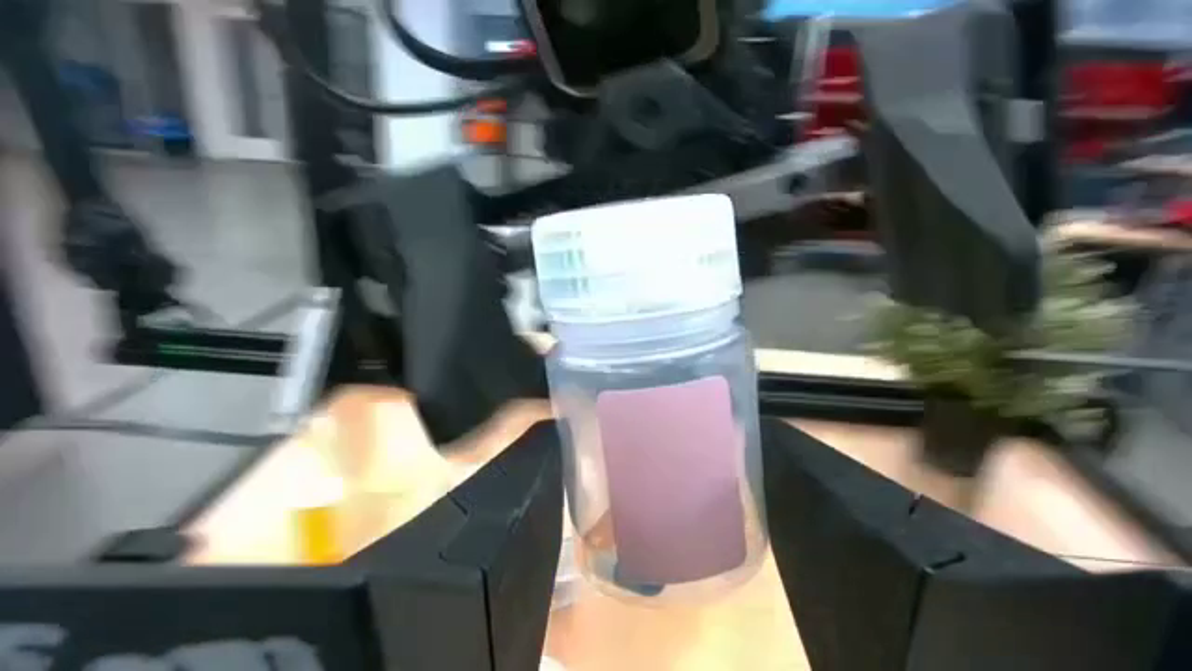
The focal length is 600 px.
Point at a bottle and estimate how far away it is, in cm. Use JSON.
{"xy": [652, 373], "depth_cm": 9.0}
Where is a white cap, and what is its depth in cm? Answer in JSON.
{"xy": [636, 260], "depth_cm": 8.7}
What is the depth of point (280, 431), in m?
0.553
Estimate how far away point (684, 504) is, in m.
0.092
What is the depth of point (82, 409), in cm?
203.2
